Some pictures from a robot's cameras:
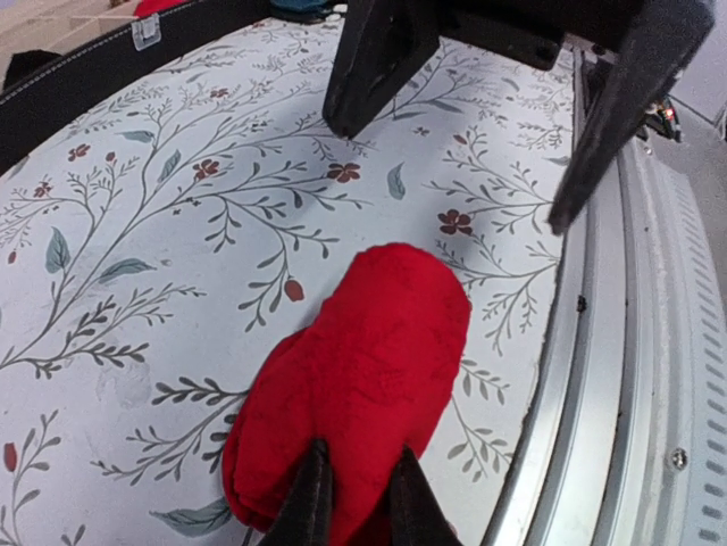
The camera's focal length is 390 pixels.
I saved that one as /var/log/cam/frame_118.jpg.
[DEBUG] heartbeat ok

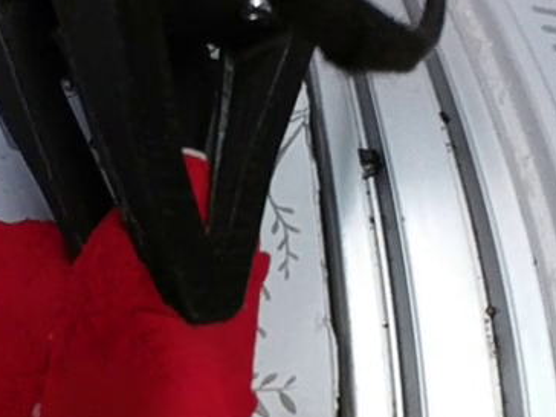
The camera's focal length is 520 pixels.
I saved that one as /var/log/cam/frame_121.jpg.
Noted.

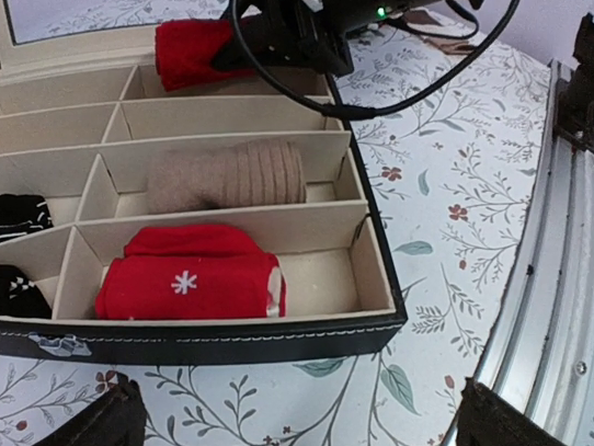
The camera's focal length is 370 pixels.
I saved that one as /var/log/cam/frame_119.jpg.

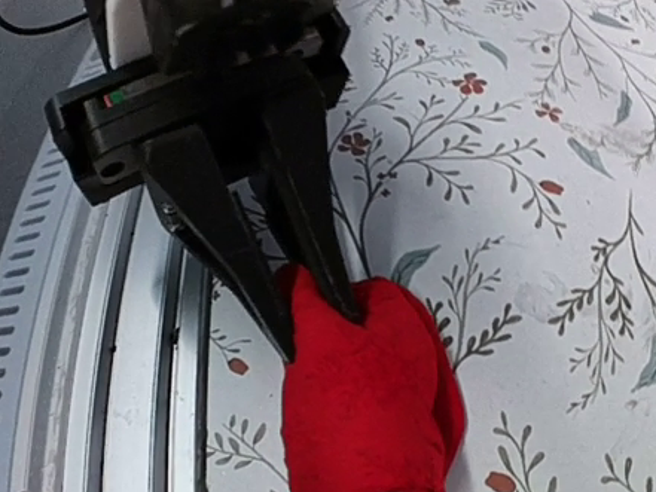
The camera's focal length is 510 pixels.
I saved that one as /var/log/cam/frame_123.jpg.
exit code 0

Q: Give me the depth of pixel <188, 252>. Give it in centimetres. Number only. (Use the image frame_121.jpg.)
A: 8.8
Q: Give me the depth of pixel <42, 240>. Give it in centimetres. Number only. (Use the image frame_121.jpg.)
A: 12.0
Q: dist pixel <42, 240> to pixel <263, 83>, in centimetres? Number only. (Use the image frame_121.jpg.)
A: 6.7
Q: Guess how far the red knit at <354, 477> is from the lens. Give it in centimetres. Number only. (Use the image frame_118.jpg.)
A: 7.8
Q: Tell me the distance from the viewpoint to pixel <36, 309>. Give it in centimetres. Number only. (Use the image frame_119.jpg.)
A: 17.9
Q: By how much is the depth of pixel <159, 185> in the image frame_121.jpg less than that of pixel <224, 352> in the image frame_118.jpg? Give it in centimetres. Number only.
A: 4.7
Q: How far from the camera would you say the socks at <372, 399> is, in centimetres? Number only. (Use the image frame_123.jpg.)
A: 12.9
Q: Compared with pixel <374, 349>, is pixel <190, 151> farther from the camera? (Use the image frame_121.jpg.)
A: No
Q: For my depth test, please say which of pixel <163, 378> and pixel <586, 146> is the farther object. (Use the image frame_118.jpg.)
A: pixel <163, 378>
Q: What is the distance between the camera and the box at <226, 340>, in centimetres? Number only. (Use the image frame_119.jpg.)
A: 15.7
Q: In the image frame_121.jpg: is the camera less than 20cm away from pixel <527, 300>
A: Yes
